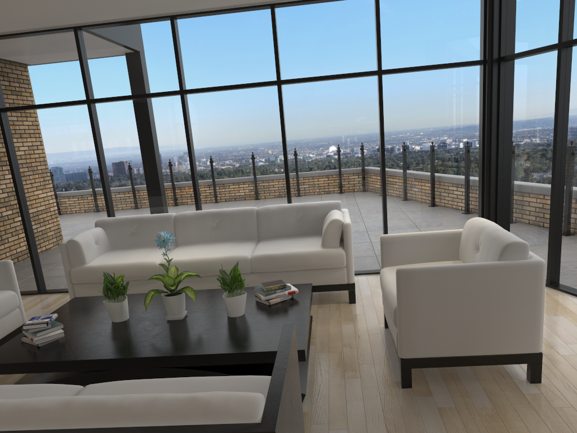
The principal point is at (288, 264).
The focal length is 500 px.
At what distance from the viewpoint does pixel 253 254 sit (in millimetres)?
4492

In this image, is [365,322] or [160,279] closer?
[160,279]

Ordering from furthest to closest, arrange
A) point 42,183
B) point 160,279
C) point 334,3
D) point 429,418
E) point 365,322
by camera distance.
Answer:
1. point 42,183
2. point 334,3
3. point 365,322
4. point 160,279
5. point 429,418

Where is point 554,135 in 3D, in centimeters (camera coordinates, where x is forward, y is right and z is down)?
(416, 222, -108)

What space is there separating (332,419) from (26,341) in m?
2.07

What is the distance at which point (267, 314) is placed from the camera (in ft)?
11.3

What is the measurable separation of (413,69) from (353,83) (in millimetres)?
577

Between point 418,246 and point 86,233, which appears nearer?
point 418,246

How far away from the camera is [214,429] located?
1428 millimetres

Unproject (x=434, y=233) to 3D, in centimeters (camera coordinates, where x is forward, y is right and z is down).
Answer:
(367, 107, -22)

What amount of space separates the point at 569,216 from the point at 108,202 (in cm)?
448

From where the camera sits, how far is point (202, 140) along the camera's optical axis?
517 cm

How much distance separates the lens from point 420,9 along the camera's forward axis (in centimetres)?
468

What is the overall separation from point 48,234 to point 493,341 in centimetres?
479

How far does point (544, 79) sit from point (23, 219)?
5.37m

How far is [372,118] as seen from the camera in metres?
4.97

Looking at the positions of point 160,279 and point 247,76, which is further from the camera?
point 247,76

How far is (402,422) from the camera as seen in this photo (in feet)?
8.75

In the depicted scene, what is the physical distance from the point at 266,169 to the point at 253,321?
7.60 feet

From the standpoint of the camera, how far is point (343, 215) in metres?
4.71

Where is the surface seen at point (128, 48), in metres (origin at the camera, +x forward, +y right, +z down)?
(4.98, -1.61, -2.16)

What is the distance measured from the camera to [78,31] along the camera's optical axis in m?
4.95

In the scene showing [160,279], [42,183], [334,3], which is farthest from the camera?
[42,183]
